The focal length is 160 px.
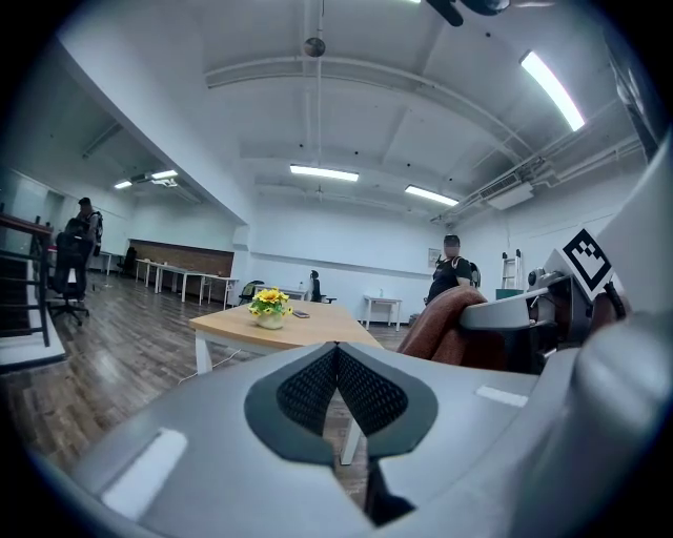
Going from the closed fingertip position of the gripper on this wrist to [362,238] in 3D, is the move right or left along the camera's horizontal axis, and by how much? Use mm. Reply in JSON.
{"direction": "right", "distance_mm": 648}

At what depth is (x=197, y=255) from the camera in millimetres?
3539

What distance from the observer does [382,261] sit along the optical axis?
392.0cm

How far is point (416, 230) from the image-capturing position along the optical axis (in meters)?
4.052

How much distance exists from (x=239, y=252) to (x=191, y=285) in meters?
1.774

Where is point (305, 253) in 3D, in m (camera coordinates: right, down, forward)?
(-0.746, -0.272, 3.797)

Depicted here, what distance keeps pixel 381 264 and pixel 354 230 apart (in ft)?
3.543

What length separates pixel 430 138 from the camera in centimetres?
203.5

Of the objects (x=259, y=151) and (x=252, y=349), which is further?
(x=259, y=151)

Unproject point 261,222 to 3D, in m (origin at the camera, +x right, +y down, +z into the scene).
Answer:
(-1.906, -1.090, 3.745)

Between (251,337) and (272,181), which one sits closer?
(251,337)

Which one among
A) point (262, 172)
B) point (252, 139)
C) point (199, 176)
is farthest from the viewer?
point (262, 172)

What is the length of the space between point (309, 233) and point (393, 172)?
2339mm

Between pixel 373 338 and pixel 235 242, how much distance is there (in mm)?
3944

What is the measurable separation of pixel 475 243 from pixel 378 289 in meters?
2.840

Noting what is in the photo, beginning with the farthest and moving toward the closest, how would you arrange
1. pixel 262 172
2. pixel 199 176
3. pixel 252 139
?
pixel 262 172 → pixel 252 139 → pixel 199 176

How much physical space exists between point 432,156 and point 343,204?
232.2 centimetres

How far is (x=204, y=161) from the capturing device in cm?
166.7

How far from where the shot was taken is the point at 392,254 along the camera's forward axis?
155.47 inches

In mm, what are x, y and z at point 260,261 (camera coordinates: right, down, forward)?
(-1907, -95, 3756)

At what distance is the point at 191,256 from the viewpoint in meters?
3.516

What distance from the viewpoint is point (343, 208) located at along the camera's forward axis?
393.1cm

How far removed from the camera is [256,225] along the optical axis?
12.229 ft

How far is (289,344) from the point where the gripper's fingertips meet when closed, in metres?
0.507

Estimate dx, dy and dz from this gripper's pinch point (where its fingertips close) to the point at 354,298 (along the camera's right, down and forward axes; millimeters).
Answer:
(456, 793, 3742)

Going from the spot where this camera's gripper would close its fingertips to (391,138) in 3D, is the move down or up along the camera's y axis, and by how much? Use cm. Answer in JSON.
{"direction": "up", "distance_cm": 225.5}

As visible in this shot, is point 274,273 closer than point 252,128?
No
